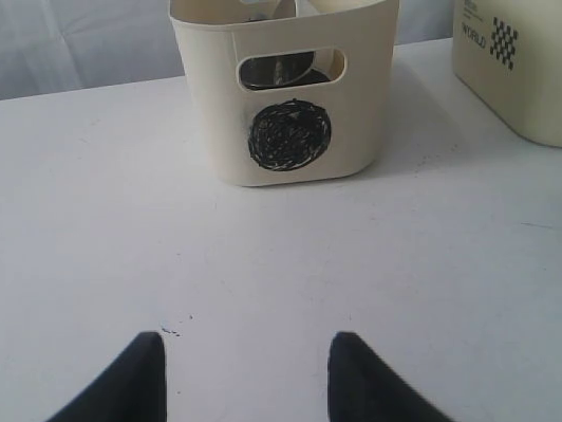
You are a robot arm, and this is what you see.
What advance is still needed to bring the fingertips level with the circle bin at (222,117)? No need to be exact. Write numbers in words. -> twenty-eight centimetres
Relative to the hand, does the circle bin at (222,117) fall on the left or right? -> left
Which way in the onboard image, up or down, gets the tool pointing at the circle bin at (222,117)? -> up
